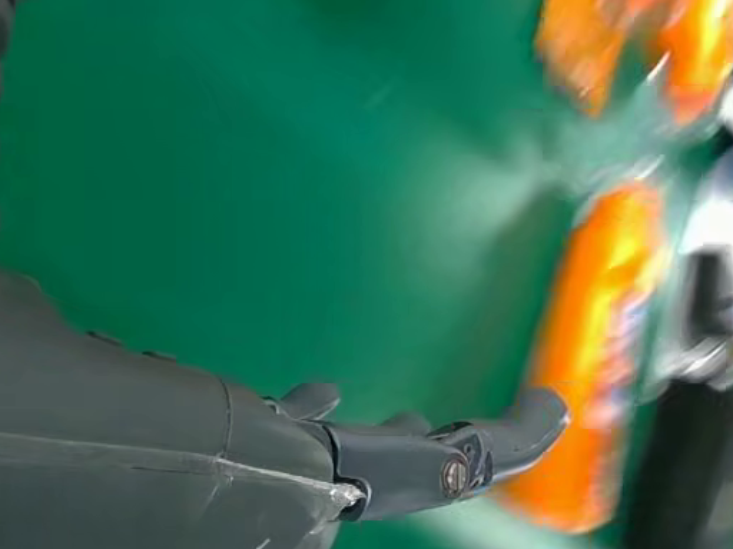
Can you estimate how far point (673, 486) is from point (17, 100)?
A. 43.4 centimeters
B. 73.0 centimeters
B
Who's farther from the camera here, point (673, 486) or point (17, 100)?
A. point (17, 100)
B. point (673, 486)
B
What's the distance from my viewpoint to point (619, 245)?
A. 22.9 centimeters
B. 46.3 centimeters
B
